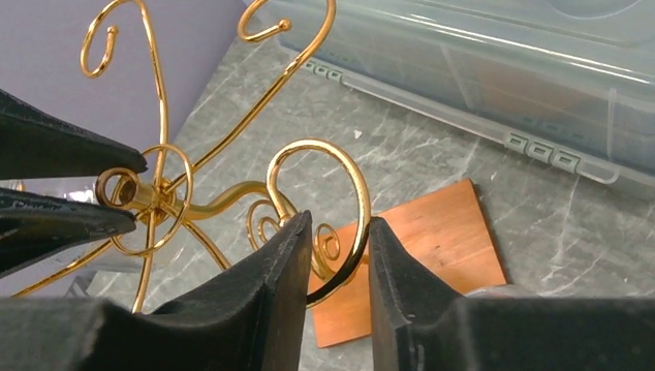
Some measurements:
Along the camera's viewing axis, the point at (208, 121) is 73.0 centimeters out.
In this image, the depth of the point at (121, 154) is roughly 20.7 centimeters.
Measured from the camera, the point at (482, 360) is 3.1 centimeters away.
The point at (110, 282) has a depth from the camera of 74.4 centimeters.
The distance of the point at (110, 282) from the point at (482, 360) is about 81.1 centimeters.
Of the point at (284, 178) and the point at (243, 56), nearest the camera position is the point at (284, 178).
